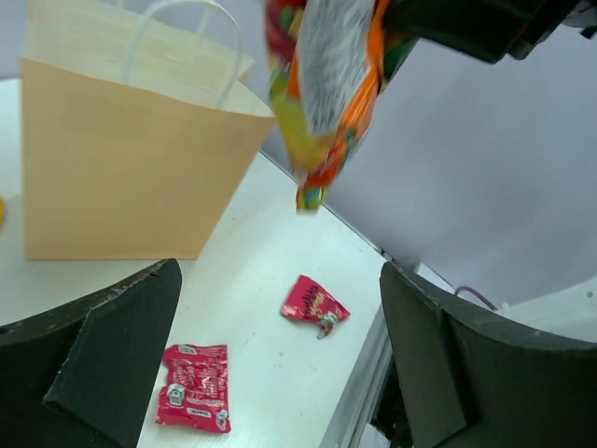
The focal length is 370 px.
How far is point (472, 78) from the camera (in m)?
0.58
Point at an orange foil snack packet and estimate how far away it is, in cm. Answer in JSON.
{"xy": [324, 42], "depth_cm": 12.2}
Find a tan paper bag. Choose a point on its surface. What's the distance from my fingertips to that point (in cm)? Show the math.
Where the fingertips would meet: at (278, 268), depth ≈ 14.9 cm
Tan paper bag: at (133, 170), depth ≈ 35.2 cm
Forward = object depth − fingertip depth = 35.2 − 14.9 = 20.3 cm
Right of the fingertips ≈ -14.7 cm
Down from the fingertips ≈ -7.2 cm
Total distance = √(forward² + right² + down²) = √(20.3² + (-14.7)² + (-7.2)²) = 26.1 cm
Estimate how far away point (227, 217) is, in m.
0.62
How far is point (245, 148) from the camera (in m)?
0.37
